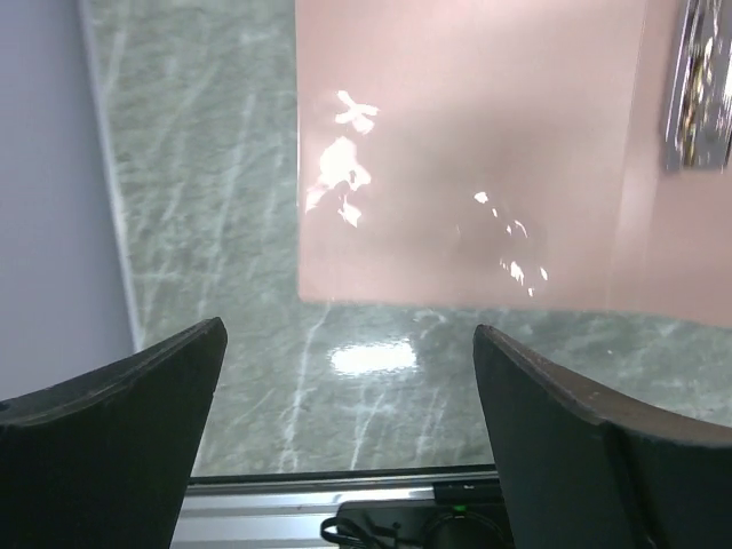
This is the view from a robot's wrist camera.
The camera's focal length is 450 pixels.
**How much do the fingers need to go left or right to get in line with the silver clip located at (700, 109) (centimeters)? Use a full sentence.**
The lateral shift required before the jaws line up with the silver clip located at (700, 109) is 23.7 cm right.

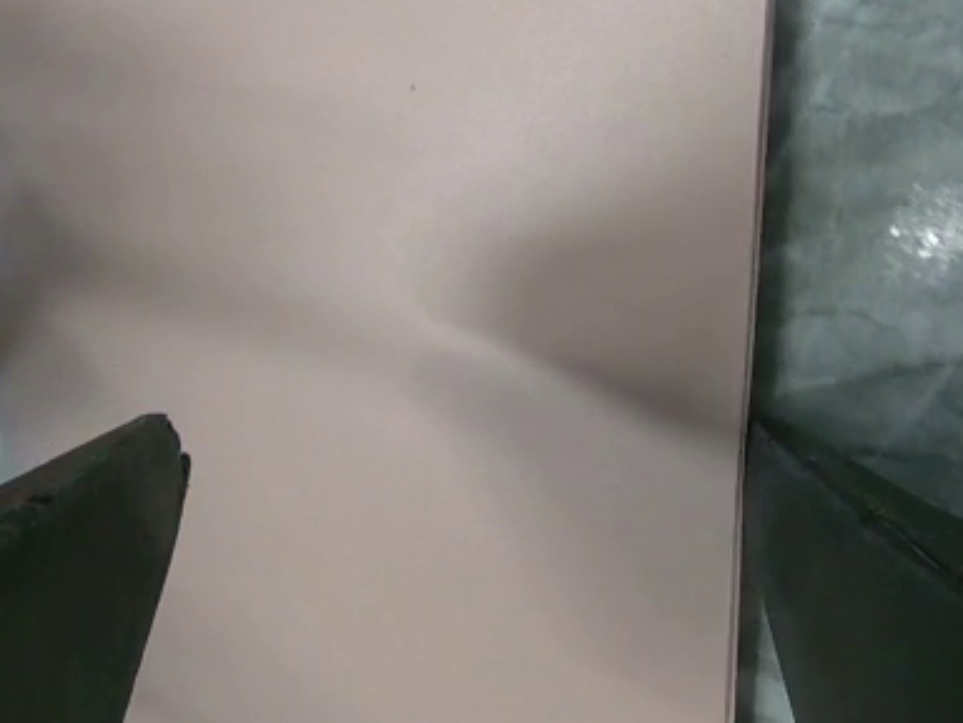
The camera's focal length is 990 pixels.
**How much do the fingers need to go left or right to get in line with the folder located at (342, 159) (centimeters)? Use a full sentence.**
The lateral shift required before the jaws line up with the folder located at (342, 159) is 2.3 cm left.

